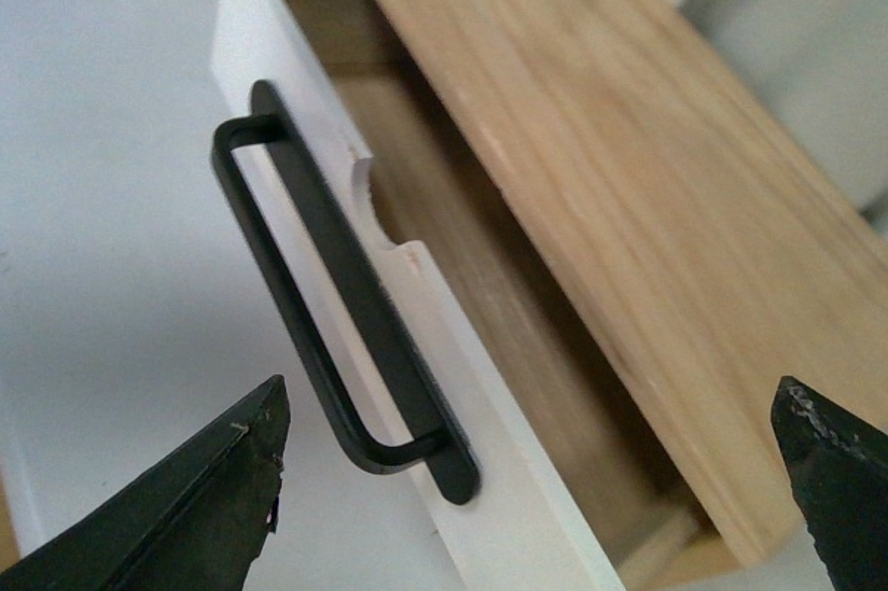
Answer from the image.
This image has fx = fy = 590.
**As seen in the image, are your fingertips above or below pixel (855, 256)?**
Below.

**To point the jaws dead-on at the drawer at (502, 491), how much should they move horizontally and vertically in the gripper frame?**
Right by 0.2 cm, then down by 9.9 cm.

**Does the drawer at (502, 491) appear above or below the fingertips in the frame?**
Below.

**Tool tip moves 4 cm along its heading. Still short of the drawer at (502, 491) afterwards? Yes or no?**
Yes.

